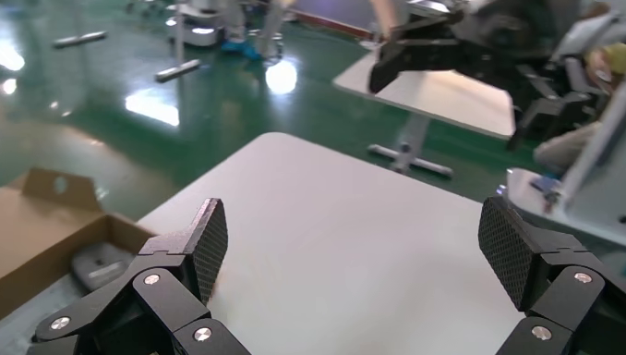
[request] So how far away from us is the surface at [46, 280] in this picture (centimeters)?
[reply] Approx. 48.6 cm
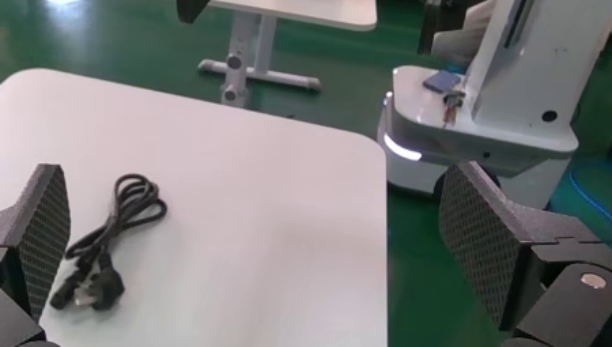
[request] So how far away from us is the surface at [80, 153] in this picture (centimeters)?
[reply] Approx. 76.2 cm
